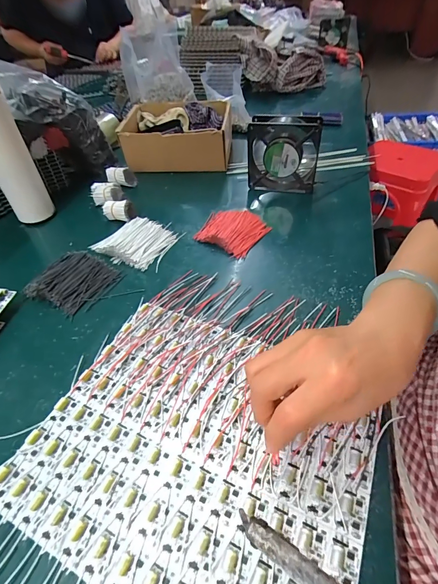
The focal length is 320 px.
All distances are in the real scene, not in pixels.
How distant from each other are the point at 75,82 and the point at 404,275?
1465 millimetres

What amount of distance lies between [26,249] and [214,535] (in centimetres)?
51.4

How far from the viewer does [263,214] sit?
543mm

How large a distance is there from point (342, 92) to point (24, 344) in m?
1.136

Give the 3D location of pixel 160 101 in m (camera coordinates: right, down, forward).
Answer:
(-0.132, -0.434, 0.719)

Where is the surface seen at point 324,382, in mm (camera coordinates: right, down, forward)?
(68, 58, 202)

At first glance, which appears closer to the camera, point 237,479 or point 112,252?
point 237,479

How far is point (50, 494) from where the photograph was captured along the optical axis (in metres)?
0.264

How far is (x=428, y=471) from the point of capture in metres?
0.274

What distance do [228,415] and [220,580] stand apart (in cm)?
11.7

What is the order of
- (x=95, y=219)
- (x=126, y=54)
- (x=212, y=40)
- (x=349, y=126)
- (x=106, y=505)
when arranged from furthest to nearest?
1. (x=212, y=40)
2. (x=349, y=126)
3. (x=126, y=54)
4. (x=95, y=219)
5. (x=106, y=505)

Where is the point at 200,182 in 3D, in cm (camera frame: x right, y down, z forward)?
(-3.8, -22.7, 65.4)

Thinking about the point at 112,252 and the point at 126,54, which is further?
the point at 126,54

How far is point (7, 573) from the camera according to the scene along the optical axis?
0.230 m

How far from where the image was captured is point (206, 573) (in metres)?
0.223

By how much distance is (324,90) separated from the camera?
1.018m

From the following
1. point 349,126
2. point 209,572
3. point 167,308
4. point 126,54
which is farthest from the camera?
point 349,126

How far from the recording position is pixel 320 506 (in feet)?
0.810

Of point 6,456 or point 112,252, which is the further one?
point 112,252

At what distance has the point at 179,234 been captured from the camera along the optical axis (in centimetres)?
52.2

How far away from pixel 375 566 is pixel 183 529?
14.0 centimetres

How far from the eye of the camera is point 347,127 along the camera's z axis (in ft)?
3.004

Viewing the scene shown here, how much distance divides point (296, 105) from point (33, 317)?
0.984 metres
